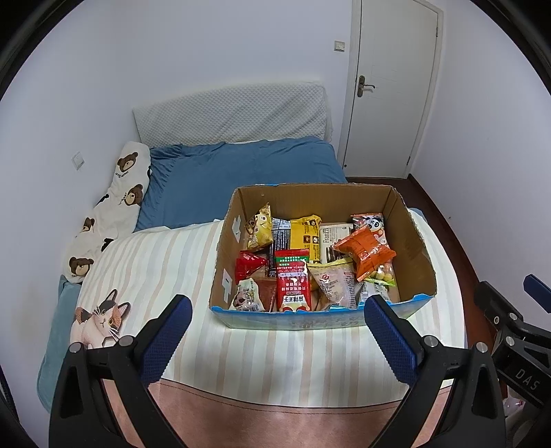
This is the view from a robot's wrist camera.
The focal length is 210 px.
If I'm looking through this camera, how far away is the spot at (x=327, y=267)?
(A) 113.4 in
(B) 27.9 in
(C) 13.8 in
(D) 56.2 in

(C) 13.8 in

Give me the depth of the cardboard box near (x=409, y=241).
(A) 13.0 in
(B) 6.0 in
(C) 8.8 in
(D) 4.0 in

(A) 13.0 in

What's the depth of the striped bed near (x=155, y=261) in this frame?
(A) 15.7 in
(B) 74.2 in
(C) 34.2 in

(A) 15.7 in

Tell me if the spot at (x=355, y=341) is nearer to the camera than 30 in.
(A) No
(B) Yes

(B) Yes

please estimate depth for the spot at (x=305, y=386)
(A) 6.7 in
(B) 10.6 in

(B) 10.6 in

